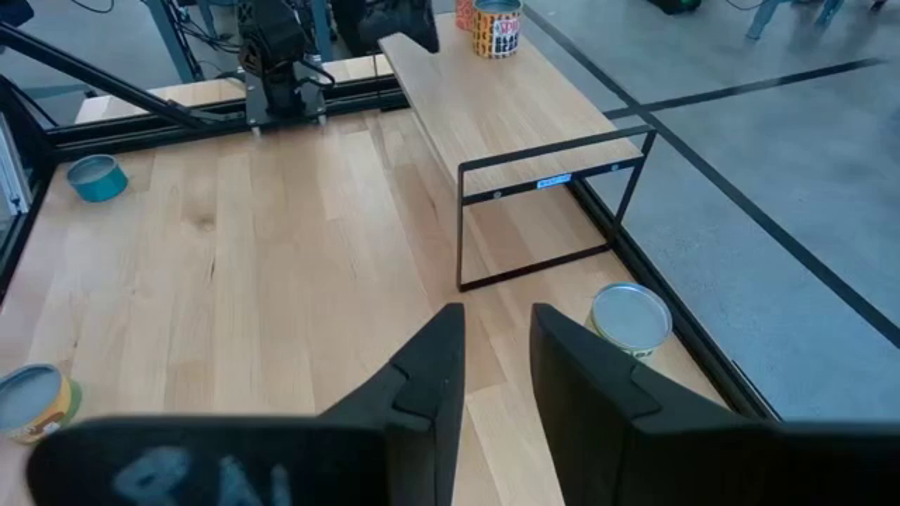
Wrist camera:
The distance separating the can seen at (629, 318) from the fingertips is 32 cm.
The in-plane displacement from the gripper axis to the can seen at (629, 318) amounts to 15 cm to the right and 14 cm down.
